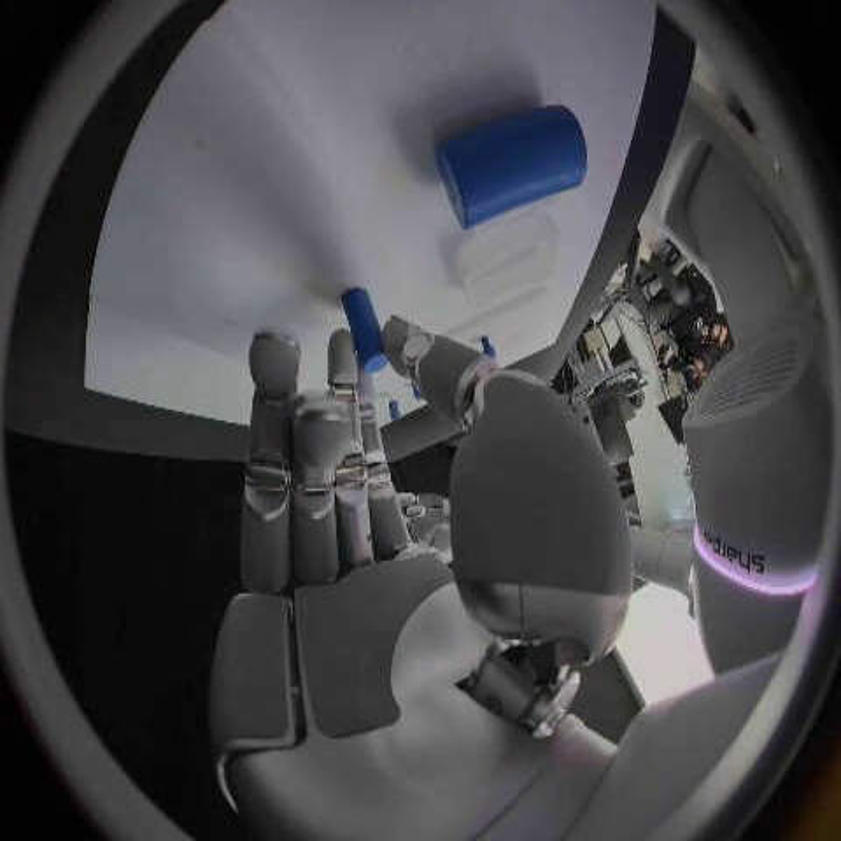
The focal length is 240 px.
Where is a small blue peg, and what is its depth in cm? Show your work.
Pixel: (363, 330)
Edge pixels: (353, 288), (376, 372)
Size in pixels = √((376 − 353)² + (372 − 288)²) = 87 px
Actual size ≈ 4.6 cm
Distance = focal length × actual size / size in pixels = 240 × 4.6 / 87 = 12.7 cm
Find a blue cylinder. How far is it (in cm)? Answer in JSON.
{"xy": [512, 163], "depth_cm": 6.8}
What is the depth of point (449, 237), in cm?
12.6
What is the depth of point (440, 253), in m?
0.135
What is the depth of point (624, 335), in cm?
103.9
